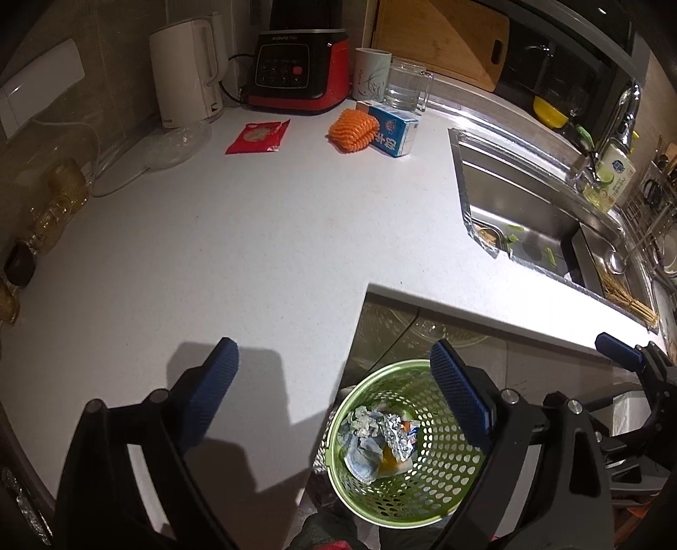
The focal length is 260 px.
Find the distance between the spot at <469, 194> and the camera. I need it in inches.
24.1 inches
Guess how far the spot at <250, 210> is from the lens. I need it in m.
0.297 meters
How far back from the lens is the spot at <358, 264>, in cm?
26.2 centimeters
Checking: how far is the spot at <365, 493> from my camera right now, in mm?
336 millimeters
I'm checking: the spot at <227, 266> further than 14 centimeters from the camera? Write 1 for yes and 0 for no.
1
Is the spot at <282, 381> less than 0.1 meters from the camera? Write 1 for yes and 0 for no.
0
